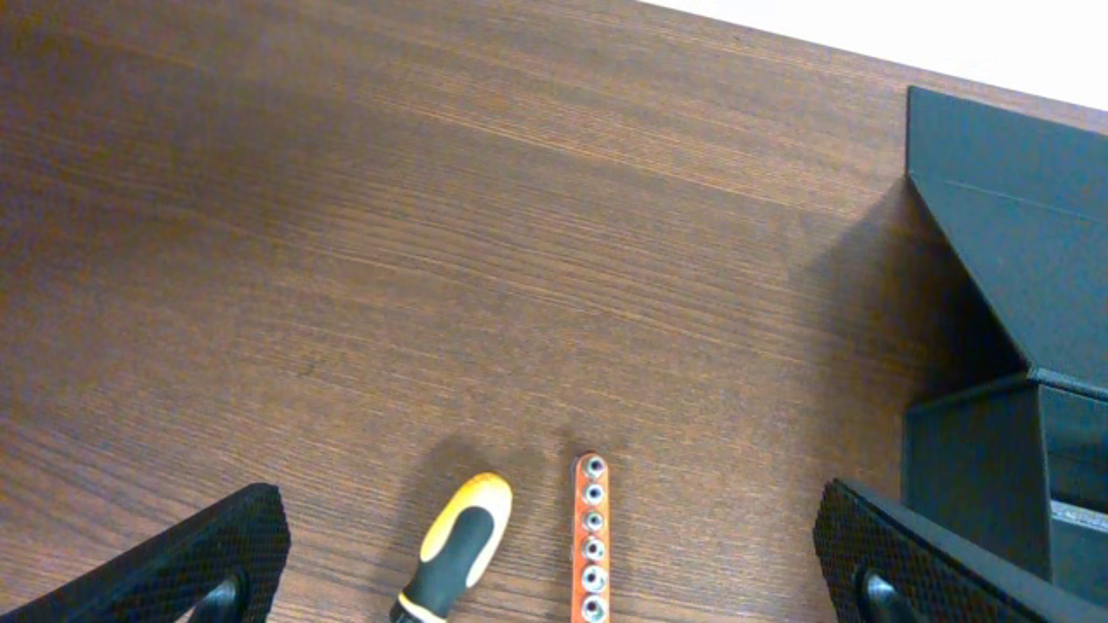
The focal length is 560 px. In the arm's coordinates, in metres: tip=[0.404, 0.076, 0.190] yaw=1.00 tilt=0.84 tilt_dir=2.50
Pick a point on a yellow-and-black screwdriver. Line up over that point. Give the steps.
Yellow-and-black screwdriver: pixel (459, 545)
Spot straight below the gripper: (524, 527)
Offset right in the image: about -0.028 m
Offset up in the image: about -0.008 m
Image right, in the arm's axes = (cos(yaw), sin(yaw)) = (cos(1.00), sin(1.00)) = (0.540, 0.841)
Image up, in the arm's axes = (-sin(yaw), cos(yaw)) = (-0.841, 0.540)
Move = offset right * image right + offset up * image up = -0.028 * (0.540, 0.841) + (-0.008) * (-0.841, 0.540) = (-0.008, -0.028) m
New position = tip + move = (0.404, 0.076) + (-0.008, -0.028) = (0.396, 0.048) m
Distance to move = sqrt((-0.008)^2 + (-0.028)^2) = 0.029 m
Lined up already (within 0.02 m)? 0.029 >= 0.02, so no
